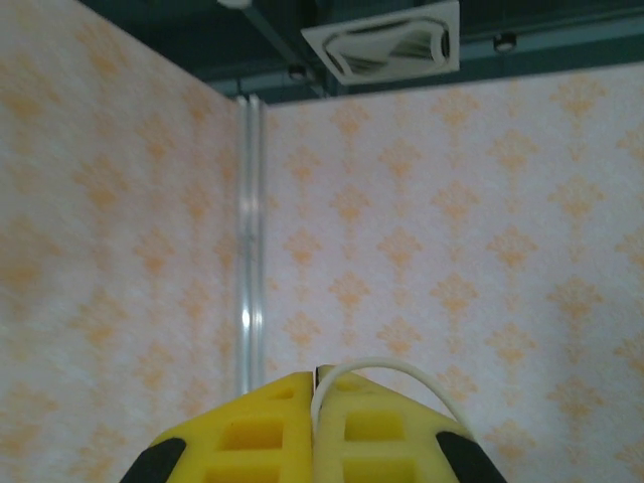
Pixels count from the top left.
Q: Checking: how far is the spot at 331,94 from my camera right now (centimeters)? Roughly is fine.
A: 339 cm
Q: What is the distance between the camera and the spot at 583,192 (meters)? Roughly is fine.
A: 0.48 m
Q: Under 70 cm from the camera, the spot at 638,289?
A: Yes
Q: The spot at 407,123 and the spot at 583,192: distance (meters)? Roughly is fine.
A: 0.23 m
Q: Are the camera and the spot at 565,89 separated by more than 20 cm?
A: Yes
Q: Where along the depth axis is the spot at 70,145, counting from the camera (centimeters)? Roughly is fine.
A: 33 cm
